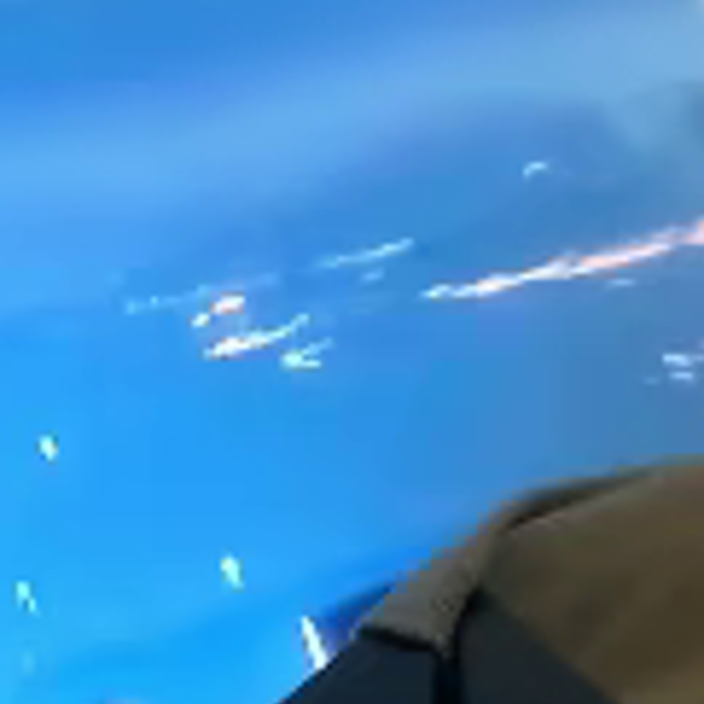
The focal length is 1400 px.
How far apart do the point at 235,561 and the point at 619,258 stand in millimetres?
171

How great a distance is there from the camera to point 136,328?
0.42 m

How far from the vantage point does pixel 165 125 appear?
17.18 inches

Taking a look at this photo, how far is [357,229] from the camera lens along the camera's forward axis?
0.45 m

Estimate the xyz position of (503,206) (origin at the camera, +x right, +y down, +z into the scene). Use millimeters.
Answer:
(51, -49, 468)

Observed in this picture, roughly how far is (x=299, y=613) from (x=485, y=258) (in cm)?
13.3

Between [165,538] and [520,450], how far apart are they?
118 mm

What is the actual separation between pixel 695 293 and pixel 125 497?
0.692ft

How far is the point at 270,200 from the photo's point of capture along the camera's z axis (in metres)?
0.44

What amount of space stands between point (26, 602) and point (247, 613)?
0.205 ft

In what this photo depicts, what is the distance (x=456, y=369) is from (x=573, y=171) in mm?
86

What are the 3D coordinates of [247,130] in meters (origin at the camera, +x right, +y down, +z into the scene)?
(-0.033, -0.070, 0.445)

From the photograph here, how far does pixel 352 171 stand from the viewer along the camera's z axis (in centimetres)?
45.3

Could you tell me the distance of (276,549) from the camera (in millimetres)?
411

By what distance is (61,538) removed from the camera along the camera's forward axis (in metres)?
0.39

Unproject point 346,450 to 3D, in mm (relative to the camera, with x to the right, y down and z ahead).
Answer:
(-2, 30, 427)

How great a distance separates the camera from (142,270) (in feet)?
1.38

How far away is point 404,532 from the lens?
425 millimetres
